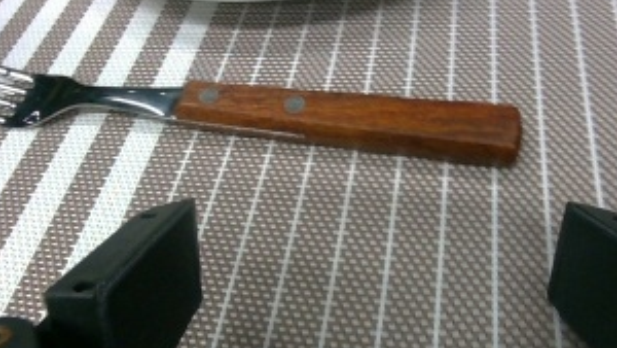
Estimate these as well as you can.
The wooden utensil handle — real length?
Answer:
0.100 meters
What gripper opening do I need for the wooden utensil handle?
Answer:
0.016 meters
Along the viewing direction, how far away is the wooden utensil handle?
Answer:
0.118 meters
